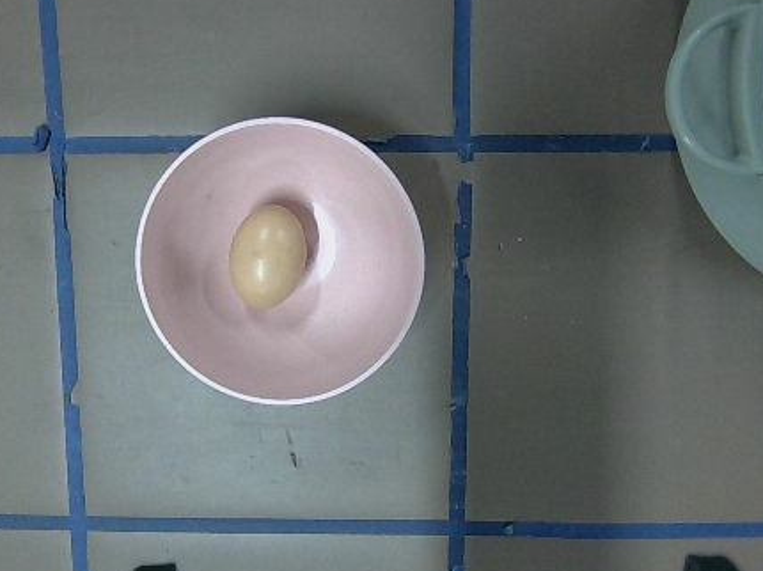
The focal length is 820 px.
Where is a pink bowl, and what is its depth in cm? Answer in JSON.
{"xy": [298, 351], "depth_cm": 46.6}
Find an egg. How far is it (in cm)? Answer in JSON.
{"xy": [268, 249], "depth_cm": 44.5}
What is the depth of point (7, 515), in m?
0.521
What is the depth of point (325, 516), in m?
0.514
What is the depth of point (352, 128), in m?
0.476
